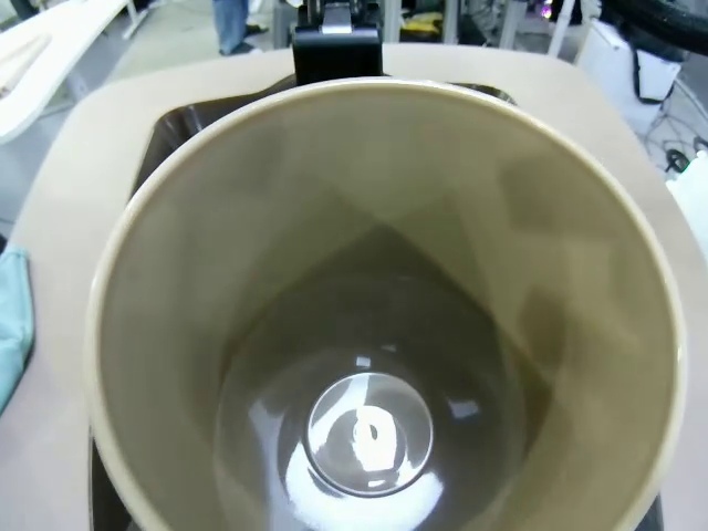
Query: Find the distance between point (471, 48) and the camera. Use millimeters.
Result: 385
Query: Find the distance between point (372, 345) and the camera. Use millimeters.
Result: 154
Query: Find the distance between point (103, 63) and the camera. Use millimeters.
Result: 1912
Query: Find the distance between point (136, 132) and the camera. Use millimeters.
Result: 306
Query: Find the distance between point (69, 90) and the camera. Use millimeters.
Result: 549
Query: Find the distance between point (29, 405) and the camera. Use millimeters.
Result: 185
